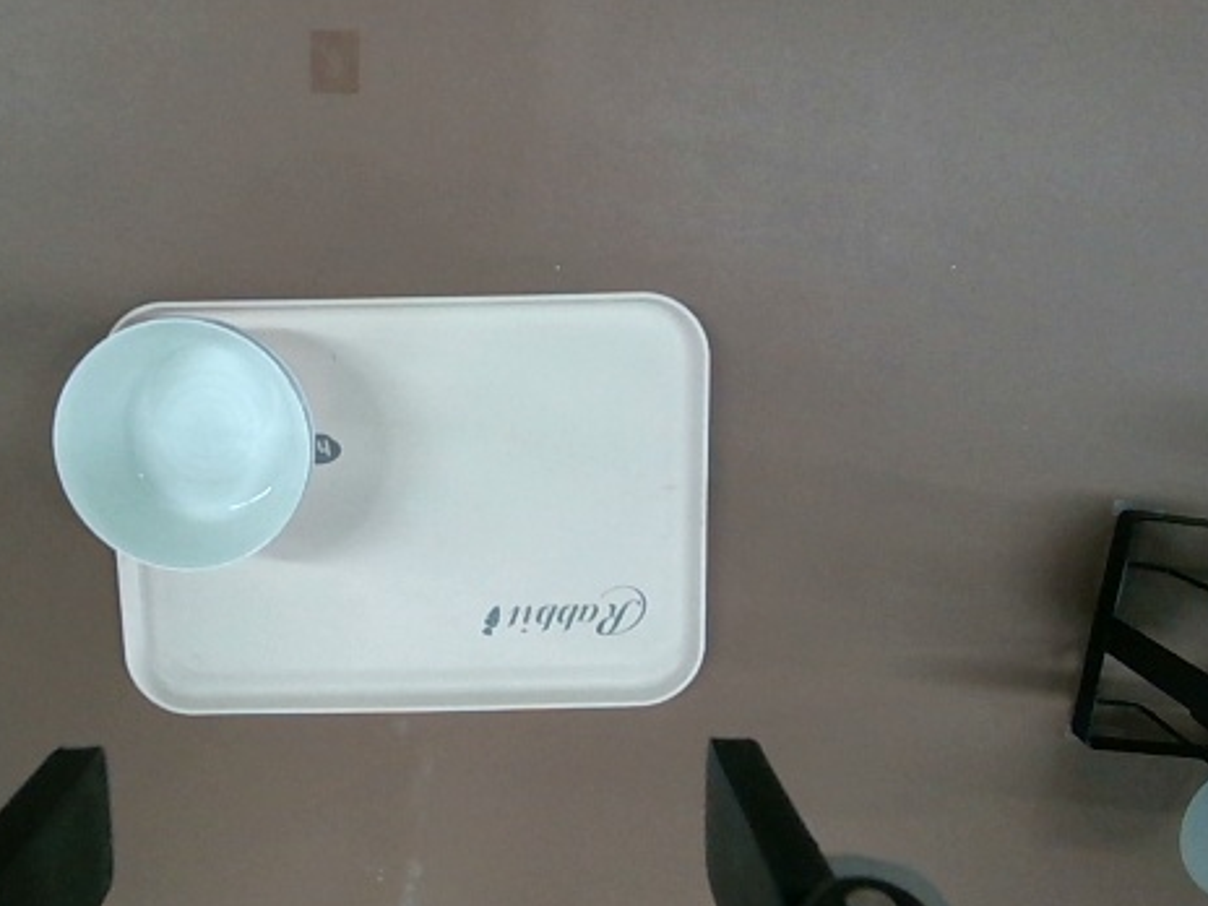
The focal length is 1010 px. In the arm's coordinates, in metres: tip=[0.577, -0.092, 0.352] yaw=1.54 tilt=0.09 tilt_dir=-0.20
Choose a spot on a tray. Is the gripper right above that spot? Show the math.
Tray: pixel (495, 540)
Where the gripper would land: (467, 379)
Error right in the image ≈ 0.014 m
Error up in the image ≈ -0.085 m
Image right, in the arm's axes = (cos(yaw), sin(yaw)) = (cos(1.54), sin(1.54)) = (0.031, 1.000)
Image up, in the arm's axes = (-sin(yaw), cos(yaw)) = (-1.000, 0.031)
Move = error right × image right + error up × image up = 0.014 × (0.031, 1.000) + (-0.085) × (-1.000, 0.031) = (0.085, 0.011) m
Goal = tip + move = (0.577, -0.092) + (0.085, 0.011) = (0.662, -0.081) m
Distance to move = √(0.085² + 0.011²) = 0.086 m
Lined up (within 0.02 m)? 0.086 ≥ 0.02, so no
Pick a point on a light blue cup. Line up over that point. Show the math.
Light blue cup: pixel (183, 428)
Where the gripper would land: (467, 379)
Error right in the image ≈ -0.141 m
Error up in the image ≈ -0.019 m
Image right, in the arm's axes = (cos(yaw), sin(yaw)) = (cos(1.54), sin(1.54)) = (0.031, 1.000)
Image up, in the arm's axes = (-sin(yaw), cos(yaw)) = (-1.000, 0.031)
Move = error right × image right + error up × image up = -0.141 × (0.031, 1.000) + (-0.019) × (-1.000, 0.031) = (0.015, -0.142) m
Goal = tip + move = (0.577, -0.092) + (0.015, -0.142) = (0.592, -0.234) m
Distance to move = √(0.015² + (-0.142)²) = 0.143 m
Lined up already (within 0.02 m)? 0.143 ≥ 0.02, so no
